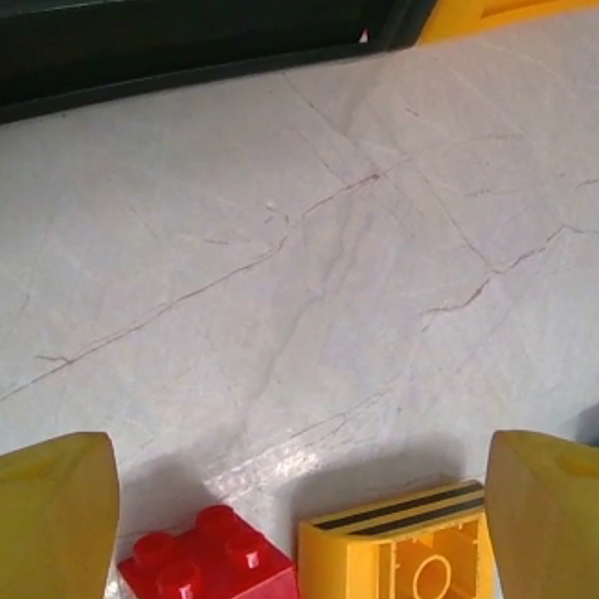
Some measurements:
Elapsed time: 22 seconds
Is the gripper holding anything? No, the gripper's fingers are open and nothing appears to be held between them.
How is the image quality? Slightly soft, with a small glare spot.
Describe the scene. A red toy brick with studs and a yellow block with black stripes sit on a pale, marble-like surface with reddish-brown veins. Yellow gripper fingers show at the left and right edges. Along the top are part of a dark object and something yellow.
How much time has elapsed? 22 seconds have elapsed.
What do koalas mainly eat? Koalas mainly eat eucalyptus leaves.
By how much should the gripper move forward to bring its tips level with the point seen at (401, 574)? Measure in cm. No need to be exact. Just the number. 6
